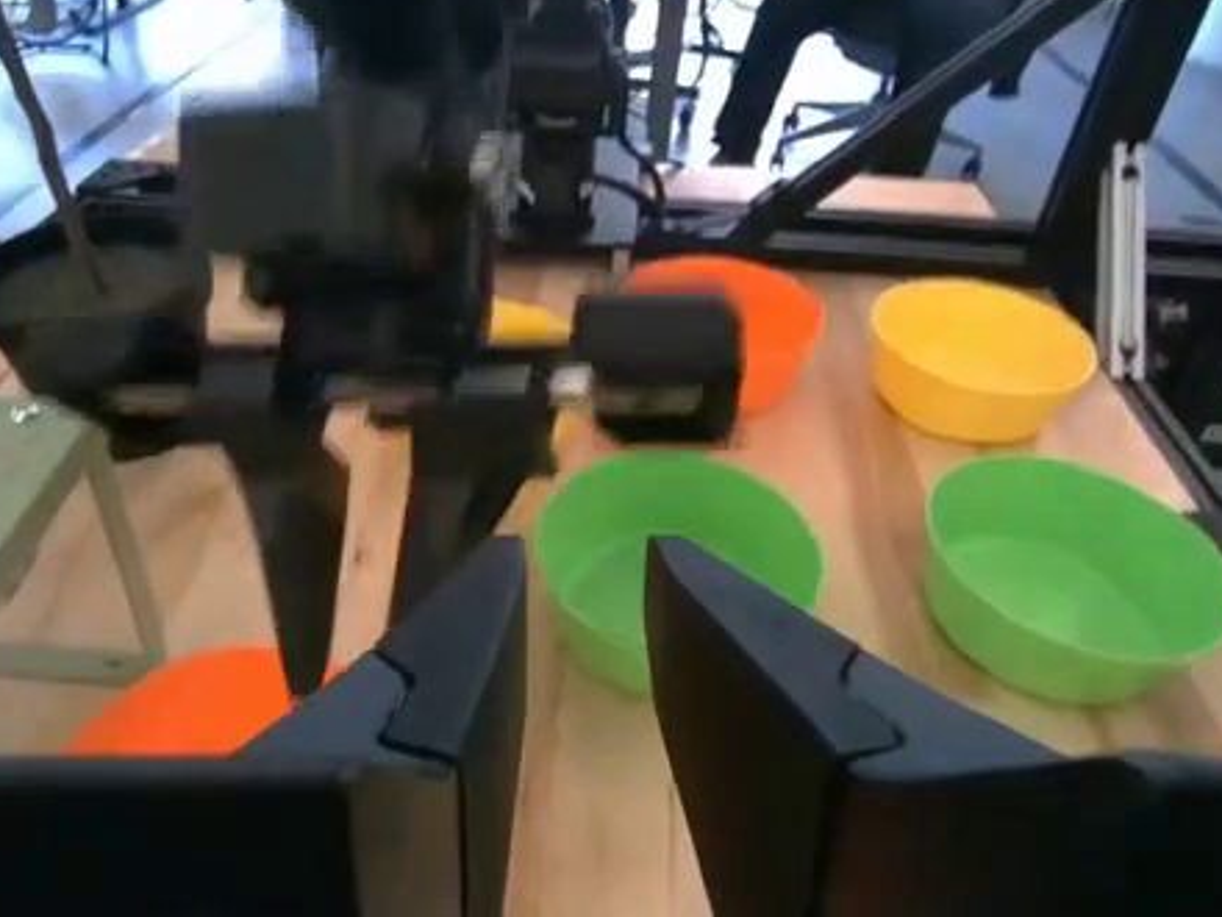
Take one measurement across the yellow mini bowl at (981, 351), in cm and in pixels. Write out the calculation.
Real size: about 11.5 cm
Opposite edges: (873, 361), (1092, 361)
Size in pixels = 1092 - 873 = 219 px
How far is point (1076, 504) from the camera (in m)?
0.416
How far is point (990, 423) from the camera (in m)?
0.489
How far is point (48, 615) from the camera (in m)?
0.401
